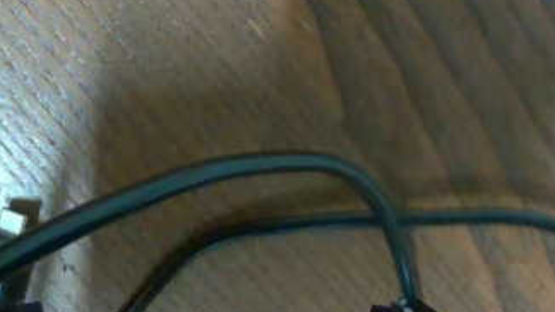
Would pixel column 88, row 153 be more than 7cm from the camera in this shot? Yes or no? Yes
Along the viewing direction, how far away is pixel column 319, row 247? ~14.6cm
i need the depth for pixel column 417, row 67 ~14.7cm
closer to camera: pixel column 108, row 124 or pixel column 463, row 198? Pixel column 108, row 124
Work out how far pixel column 276, row 290 is from the camera's viewpoint. ~14.5cm
